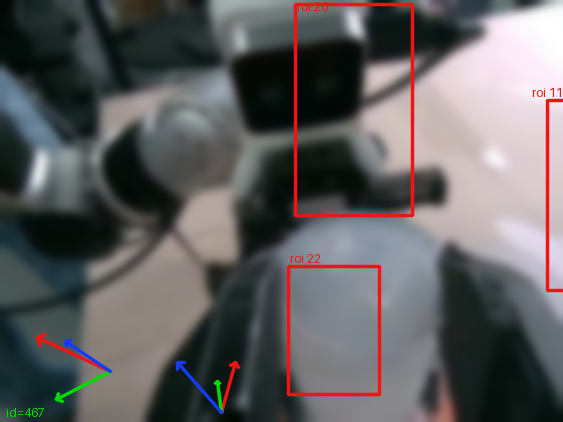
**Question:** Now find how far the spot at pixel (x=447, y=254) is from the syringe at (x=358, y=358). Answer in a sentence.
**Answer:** It's about 2.7 centimetres.

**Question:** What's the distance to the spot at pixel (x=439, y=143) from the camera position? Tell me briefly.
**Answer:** Roughly 49.5 centimetres from the viewpoint.

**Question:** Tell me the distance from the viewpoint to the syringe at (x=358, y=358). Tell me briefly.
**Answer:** Maybe 9.8 centimetres.

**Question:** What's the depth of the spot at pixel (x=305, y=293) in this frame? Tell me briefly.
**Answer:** 10.8 centimetres, roughly.

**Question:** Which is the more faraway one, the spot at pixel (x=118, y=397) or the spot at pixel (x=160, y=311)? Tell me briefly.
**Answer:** The spot at pixel (x=160, y=311), by depth.

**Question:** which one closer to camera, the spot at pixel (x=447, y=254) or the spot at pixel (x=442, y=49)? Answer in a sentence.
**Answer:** The spot at pixel (x=447, y=254) is closer to the camera.

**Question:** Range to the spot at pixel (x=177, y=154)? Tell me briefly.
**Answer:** Estimated at 27.5 centimetres.

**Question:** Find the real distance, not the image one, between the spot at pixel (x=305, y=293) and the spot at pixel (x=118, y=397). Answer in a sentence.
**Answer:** It's about 27.0 centimetres.

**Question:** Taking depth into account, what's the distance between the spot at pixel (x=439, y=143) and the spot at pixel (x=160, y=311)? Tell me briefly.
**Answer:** Around 30.9 centimetres, point to point.

